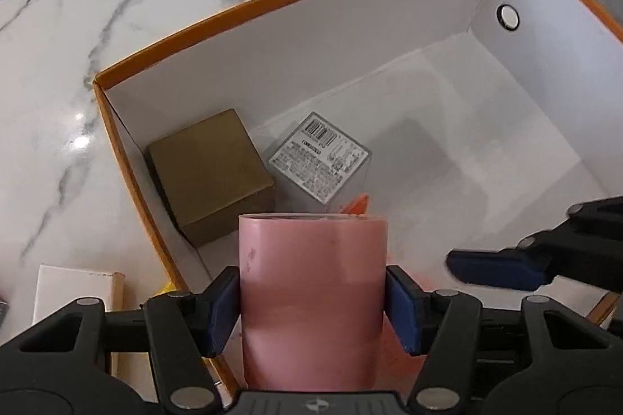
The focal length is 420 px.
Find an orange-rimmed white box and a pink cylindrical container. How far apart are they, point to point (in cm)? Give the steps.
Orange-rimmed white box: at (589, 138), depth ≈ 27.5 cm
Pink cylindrical container: at (311, 296), depth ≈ 12.2 cm
Offset in the image plane ≈ 22.3 cm
Depth offset = 27.5 − 12.2 = 15.3 cm
Distance = √(offset in the image plane² + depth offset²) = √(22.3² + 15.3²) = 27.0 cm
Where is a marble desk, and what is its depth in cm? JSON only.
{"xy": [6, 72], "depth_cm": 31.6}
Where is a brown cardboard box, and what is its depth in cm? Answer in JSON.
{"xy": [211, 175], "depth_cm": 22.7}
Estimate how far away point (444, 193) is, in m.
0.28
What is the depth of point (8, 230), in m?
0.25
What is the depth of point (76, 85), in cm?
30.9
